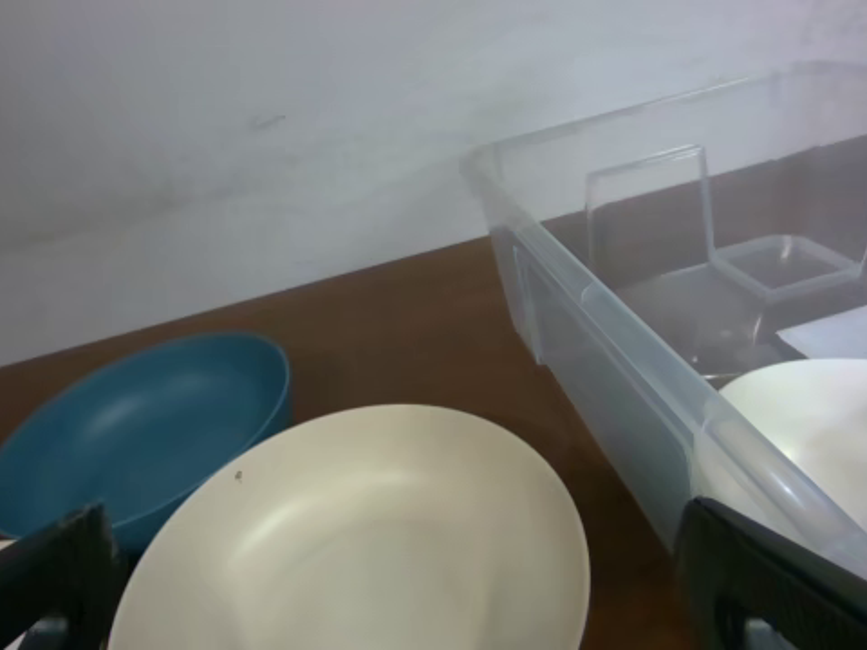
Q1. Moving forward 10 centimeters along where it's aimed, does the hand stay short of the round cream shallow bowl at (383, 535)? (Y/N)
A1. Y

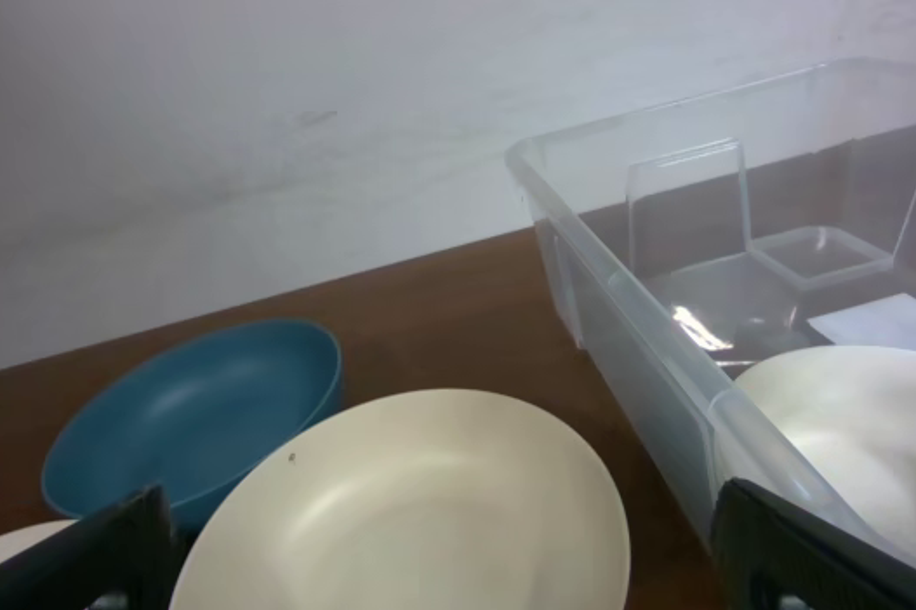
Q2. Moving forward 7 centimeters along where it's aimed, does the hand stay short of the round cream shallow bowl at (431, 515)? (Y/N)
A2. Y

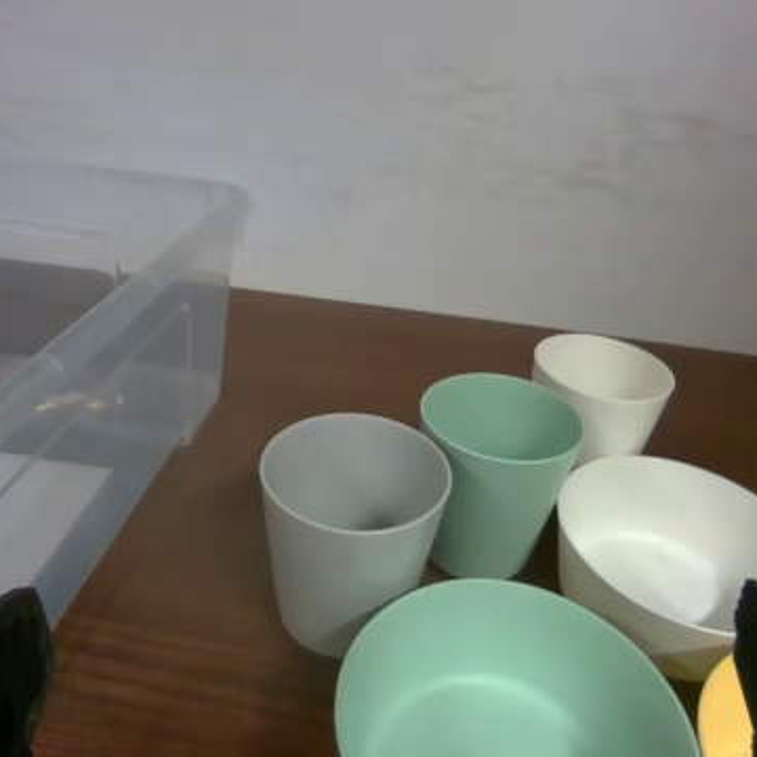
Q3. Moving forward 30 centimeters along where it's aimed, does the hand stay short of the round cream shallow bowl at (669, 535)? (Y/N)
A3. N

